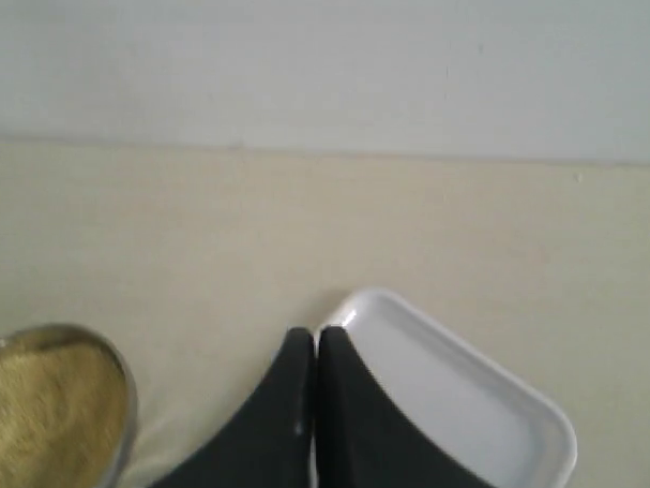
From the look of it, the surface at [617, 32] is 40.6 centimetres from the camera.
Seen from the camera, the surface at [161, 33] lies at a depth of 45.7 centimetres.
As the crow flies, the surface at [436, 19] to the surface at [548, 305] is 24.7 centimetres.
Straight-line distance, the surface at [371, 410] to the surface at [617, 32]: 43.2 centimetres.
The surface at [371, 410] lies at roughly 8.3 centimetres from the camera.
In this image, the surface at [501, 137] is behind the surface at [436, 19] by roughly 9.3 centimetres.
The distance of the surface at [257, 25] from the surface at [501, 137] is about 25.0 centimetres.
